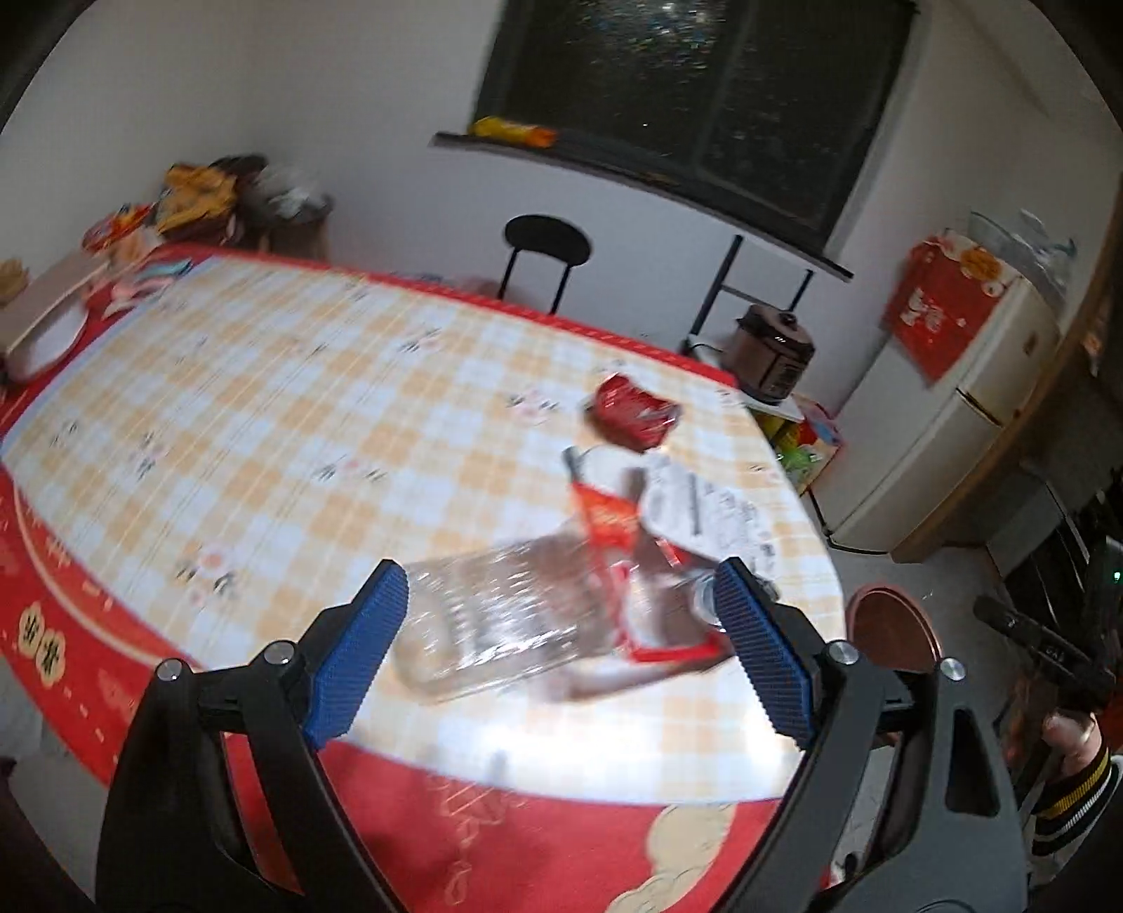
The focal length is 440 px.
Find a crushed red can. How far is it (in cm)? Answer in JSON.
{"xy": [630, 411], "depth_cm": 50.1}
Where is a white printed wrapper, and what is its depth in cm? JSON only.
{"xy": [709, 510], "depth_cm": 40.5}
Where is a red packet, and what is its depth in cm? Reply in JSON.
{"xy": [609, 519], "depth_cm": 31.9}
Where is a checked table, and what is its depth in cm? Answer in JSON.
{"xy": [281, 422], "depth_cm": 39.1}
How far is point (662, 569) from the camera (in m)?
0.344
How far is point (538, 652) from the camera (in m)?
0.306
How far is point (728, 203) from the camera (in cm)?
130.9
